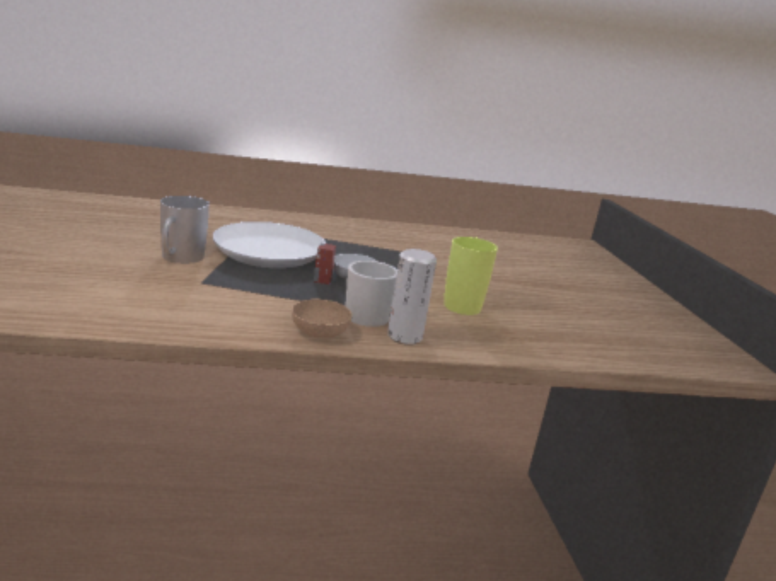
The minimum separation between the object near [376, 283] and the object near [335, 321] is 2.0cm.
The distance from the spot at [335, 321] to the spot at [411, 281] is 14.1cm.
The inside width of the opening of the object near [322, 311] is 8.6cm.
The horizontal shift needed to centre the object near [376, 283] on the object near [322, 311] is 10.1cm.
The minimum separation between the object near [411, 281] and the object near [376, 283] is 1.7cm.
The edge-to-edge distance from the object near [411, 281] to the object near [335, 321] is 5.7cm.
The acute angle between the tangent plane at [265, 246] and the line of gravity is 90°.
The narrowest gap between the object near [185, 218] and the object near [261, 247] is 1.7cm.
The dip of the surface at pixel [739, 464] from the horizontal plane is 90°.
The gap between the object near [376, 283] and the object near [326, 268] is 9.3cm.
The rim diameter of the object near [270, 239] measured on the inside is 21.2cm.
